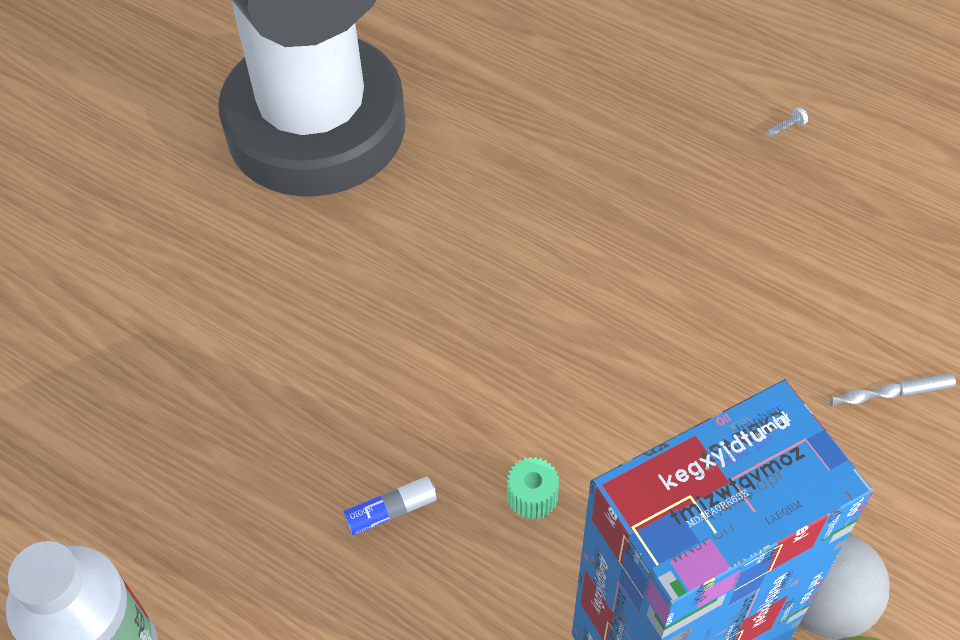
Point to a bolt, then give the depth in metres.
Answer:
(795, 118), 0.845 metres

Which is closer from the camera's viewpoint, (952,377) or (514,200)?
(952,377)

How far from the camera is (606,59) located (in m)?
0.887

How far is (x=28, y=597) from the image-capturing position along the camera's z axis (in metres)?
0.570

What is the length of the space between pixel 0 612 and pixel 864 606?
0.445 metres

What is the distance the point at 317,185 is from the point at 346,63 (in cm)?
8.1

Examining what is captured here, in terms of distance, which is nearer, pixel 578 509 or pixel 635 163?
pixel 578 509

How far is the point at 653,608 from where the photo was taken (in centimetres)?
51.0

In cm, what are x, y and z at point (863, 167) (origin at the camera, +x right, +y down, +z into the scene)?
(24.8, -9.9, 83.2)

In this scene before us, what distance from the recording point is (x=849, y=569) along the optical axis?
0.628 m

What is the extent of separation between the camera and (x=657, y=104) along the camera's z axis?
34.03 inches

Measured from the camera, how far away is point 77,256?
2.643 feet

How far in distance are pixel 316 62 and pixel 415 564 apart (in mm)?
298

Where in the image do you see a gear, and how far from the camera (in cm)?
[528,480], 70.5 cm

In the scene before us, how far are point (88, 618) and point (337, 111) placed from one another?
0.354 meters

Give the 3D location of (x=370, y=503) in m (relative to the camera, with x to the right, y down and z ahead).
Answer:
(-0.059, 0.099, 0.696)

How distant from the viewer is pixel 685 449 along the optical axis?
519 mm

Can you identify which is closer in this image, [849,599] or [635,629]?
[635,629]

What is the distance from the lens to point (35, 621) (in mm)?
583
